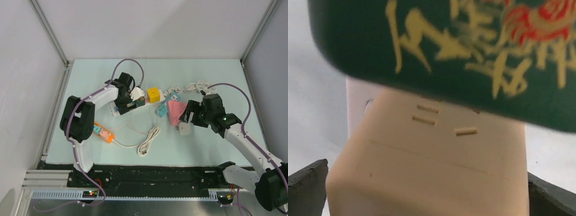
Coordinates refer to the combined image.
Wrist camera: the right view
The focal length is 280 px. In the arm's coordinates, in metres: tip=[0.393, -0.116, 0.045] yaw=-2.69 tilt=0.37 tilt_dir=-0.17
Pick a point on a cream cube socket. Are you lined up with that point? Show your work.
Cream cube socket: at (429, 180)
Spot straight below the gripper: (410, 164)
Gap right in the picture ≈ 0.022 m
Gap up in the picture ≈ 0.049 m (as if seen from straight overhead; perspective puts the point's pixel below the landing spot)
Picture right, in the arm's axes = (cos(yaw), sin(yaw)) = (cos(-2.69), sin(-2.69)) = (-0.900, -0.436)
Picture up, in the arm's axes = (-sin(yaw), cos(yaw)) = (0.436, -0.900)
Move = gap right × picture right + gap up × picture up = 0.022 × (-0.900, -0.436) + 0.049 × (0.436, -0.900) = (0.002, -0.054) m
Goal = tip + move = (0.393, -0.116) + (0.002, -0.054) = (0.395, -0.170) m
Length of the move = √(0.002² + (-0.054)²) = 0.054 m
Lined up (within 0.02 m)? 0.054 ≥ 0.02, so no
